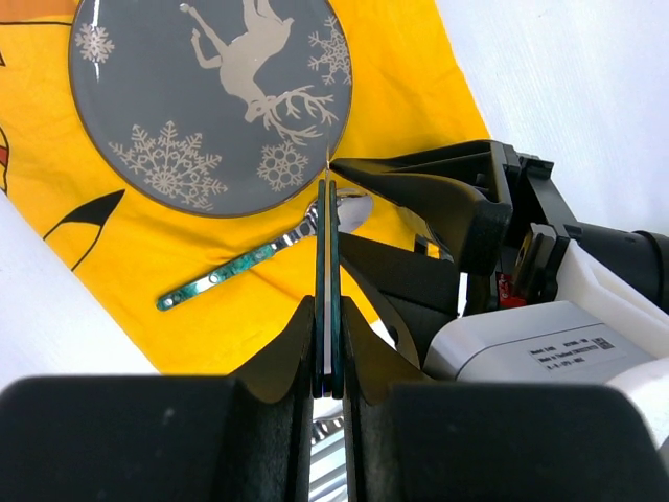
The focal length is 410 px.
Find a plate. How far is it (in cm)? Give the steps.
Pixel: (214, 101)
Opposite edges: (77, 108), (348, 108)
Size in the image = 348 - 77 = 271 px
Physical size ≈ 20.8 cm
Depth = focal length × physical size / size in the image = 410 × 20.8 / 271 = 31.5 cm
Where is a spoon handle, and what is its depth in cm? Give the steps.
Pixel: (245, 261)
Opposite edges: (158, 308), (309, 226)
Size in the image = √((309 - 158)² + (308 - 226)²) = 172 px
Physical size ≈ 15.3 cm
Depth = focal length × physical size / size in the image = 410 × 15.3 / 172 = 36.5 cm
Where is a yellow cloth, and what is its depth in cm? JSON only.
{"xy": [412, 105], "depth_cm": 36.2}
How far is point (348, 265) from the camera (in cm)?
20.9
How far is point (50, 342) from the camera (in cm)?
36.1
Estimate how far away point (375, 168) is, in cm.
19.4
